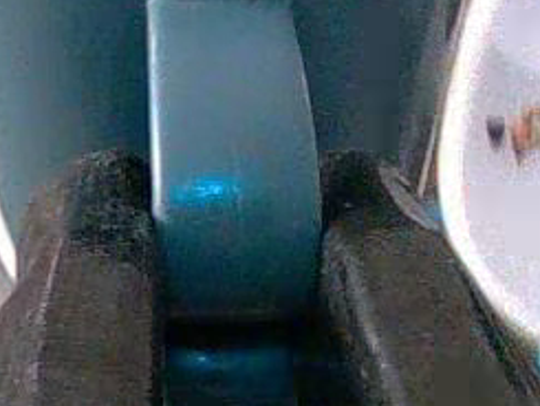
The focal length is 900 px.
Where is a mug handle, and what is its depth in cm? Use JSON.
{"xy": [236, 210], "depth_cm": 7.7}
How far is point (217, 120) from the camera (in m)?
0.083
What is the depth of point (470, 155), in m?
0.373
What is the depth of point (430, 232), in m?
0.078
